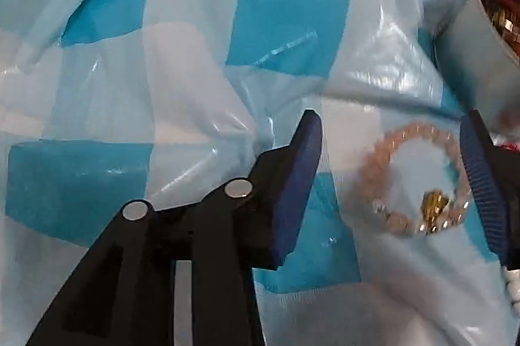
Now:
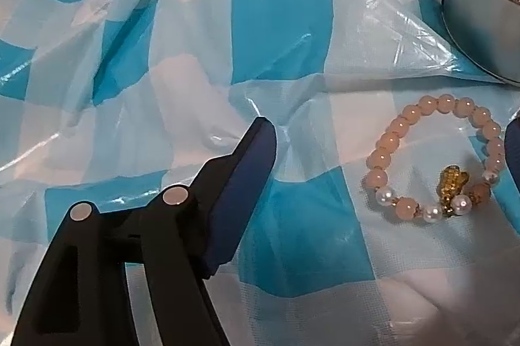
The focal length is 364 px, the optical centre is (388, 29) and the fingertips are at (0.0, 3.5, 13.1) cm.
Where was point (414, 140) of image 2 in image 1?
[400, 160]
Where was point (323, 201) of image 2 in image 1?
[312, 202]
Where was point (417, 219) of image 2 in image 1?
[403, 233]
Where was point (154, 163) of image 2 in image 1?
[132, 132]
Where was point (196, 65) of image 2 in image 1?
[199, 38]
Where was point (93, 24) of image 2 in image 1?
out of view
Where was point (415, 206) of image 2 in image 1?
[405, 221]
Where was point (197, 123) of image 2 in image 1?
[196, 103]
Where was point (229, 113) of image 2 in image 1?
[232, 99]
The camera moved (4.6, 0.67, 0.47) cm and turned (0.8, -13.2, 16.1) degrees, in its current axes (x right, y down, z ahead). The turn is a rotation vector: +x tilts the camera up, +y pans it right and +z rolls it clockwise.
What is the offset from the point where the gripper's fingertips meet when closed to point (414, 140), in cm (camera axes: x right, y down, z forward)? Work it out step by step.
Same point in image 1: (400, 160)
Lens distortion: small
With the camera's turn undone = (400, 160) rotated by (-0.8, 13.2, -16.1) degrees = (525, 151)
Shift in x = 525 − 414 = 111 px
Pixels from centre = 525 − 388 = 137 px
Depth = (focal length × move right − pixels from centre × move ahead) / shift = (364 × 4.6 − 137 × 0.47) / 111 = (1674.4 − 64.39) / 111 = 1610.01 / 111 = 14.5 cm
Right of the camera ≈ 1.1 cm
Down from the camera ≈ 4.6 cm
Offset = (right, down, depth) − fingertips = (1.1, 4.6, 14.5) − (0.0, 3.5, 13.1) = (1.1, 1.1, 1.4) cm
Is that point where the fingertips would close? maybe
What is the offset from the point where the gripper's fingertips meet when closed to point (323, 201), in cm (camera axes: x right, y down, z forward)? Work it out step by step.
Same point in image 1: (312, 202)
Lens distortion: large, but it mostly cancels out here
With the camera's turn undone = (312, 202) rotated by (-0.8, 13.2, -16.1) degrees = (447, 210)
Shift in x = 447 − 323 = 124 px
Pixels from centre = 447 − 388 = 59 px
Depth = (focal length × move right − pixels from centre × move ahead) / shift = (364 × 4.6 − 59 × 0.47) / 124 = (1674.4 − 27.73) / 124 = 1646.67 / 124 = 13.3 cm
Right of the camera ≈ -2.6 cm
Down from the camera ≈ 7.0 cm
Offset = (right, down, depth) − fingertips = (-2.6, 7.0, 13.3) − (0.0, 3.5, 13.1) = (-2.6, 3.5, 0.2) cm
Is that point where the fingertips would close? no
